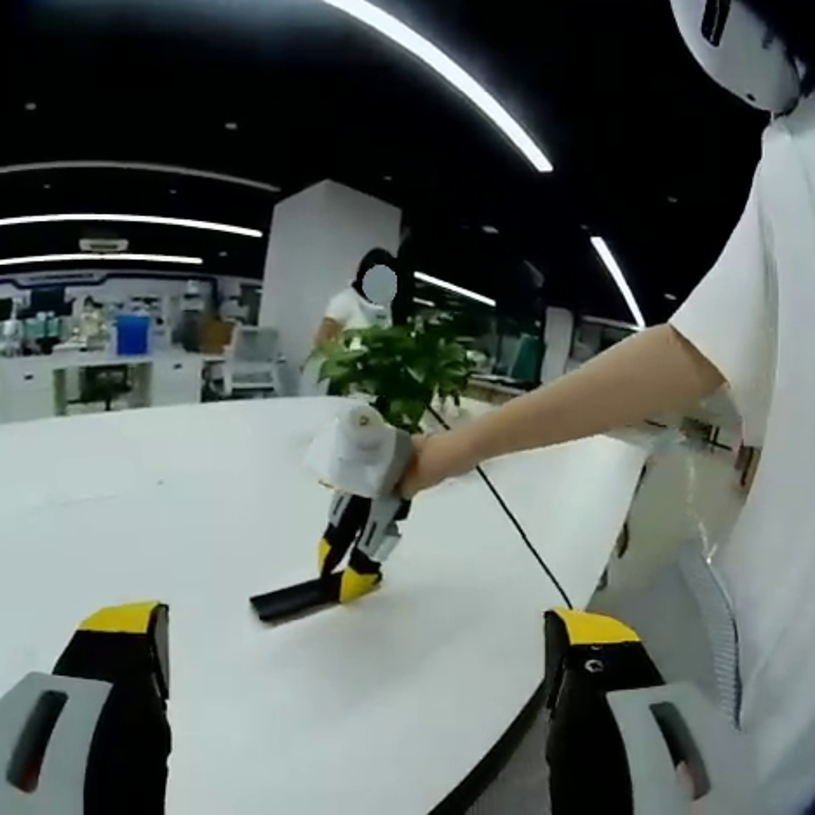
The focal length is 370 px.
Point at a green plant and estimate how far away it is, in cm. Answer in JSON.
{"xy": [410, 363], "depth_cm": 74.8}
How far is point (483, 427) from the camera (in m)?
0.31
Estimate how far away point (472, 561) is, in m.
0.45
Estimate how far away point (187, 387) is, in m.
2.46
